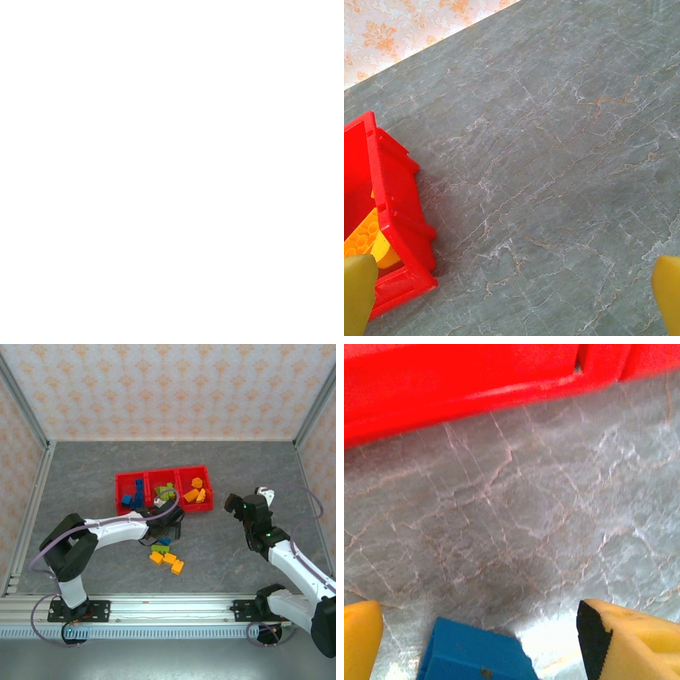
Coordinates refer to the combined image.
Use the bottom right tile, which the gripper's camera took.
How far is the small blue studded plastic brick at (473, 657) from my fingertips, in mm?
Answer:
15mm
